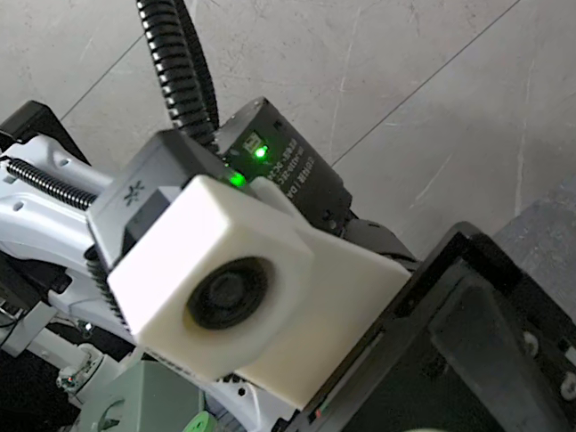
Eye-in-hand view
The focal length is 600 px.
Input: I'm checking: point (411,69) further than 50 centimeters from the camera? Answer in JSON.
Output: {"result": true}
Input: I'm checking: point (2,88) further than 100 centimeters from the camera? Answer in JSON.
Output: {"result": false}
Input: I'm checking: point (369,64) further than 40 centimeters from the camera? Answer in JSON.
Output: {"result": true}
Input: I'm checking: point (12,183) further than 60 centimeters from the camera? Answer in JSON.
Output: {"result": false}
Input: I'm checking: point (152,398) further than 40 centimeters from the camera? Answer in JSON.
Output: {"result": true}
Input: I'm checking: point (421,387) further than 7 centimeters from the camera? Answer in JSON.
Output: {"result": true}
Input: Where along the depth axis is point (515,127), counting from the camera (centimeters)? Answer in JSON.
Output: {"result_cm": 71}
